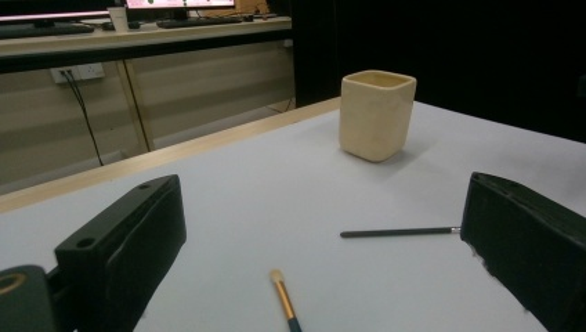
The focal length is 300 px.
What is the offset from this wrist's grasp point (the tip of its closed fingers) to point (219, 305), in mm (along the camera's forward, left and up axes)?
(126, 69, -105)

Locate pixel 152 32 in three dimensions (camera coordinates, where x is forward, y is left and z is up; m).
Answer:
(1.288, 0.605, 0.578)

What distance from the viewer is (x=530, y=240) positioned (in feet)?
0.23

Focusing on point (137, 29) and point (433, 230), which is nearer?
point (433, 230)

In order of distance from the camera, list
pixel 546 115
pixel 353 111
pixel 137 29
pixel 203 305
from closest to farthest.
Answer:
1. pixel 203 305
2. pixel 353 111
3. pixel 546 115
4. pixel 137 29

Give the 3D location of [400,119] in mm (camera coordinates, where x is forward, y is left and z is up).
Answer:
(404, -146, 62)

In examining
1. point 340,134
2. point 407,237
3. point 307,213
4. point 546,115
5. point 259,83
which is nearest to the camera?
point 407,237

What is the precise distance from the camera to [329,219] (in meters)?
0.33

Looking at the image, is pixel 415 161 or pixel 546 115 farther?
pixel 546 115

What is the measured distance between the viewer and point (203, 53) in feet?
4.84

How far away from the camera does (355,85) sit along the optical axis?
1.286 ft

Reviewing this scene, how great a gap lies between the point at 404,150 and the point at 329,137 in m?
0.12

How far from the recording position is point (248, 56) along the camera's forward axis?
5.350 ft

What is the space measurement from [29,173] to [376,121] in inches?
56.38

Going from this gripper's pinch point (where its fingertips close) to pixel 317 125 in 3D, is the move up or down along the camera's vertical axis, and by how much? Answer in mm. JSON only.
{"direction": "up", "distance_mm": 81}

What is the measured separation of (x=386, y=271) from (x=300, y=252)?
0.260 ft

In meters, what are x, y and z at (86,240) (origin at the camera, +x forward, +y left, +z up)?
(0.058, 0.041, -0.015)

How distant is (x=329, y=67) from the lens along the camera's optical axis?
1.25 m

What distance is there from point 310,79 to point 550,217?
4.527 ft

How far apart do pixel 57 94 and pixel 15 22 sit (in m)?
0.46

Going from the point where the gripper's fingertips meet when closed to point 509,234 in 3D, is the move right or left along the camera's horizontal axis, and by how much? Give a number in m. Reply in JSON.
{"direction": "right", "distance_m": 0.044}

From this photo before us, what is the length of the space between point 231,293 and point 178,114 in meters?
1.43

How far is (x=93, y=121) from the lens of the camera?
50.52 inches

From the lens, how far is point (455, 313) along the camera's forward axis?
23.0 cm

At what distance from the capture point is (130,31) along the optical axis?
135.9cm

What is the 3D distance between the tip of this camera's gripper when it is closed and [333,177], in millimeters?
289
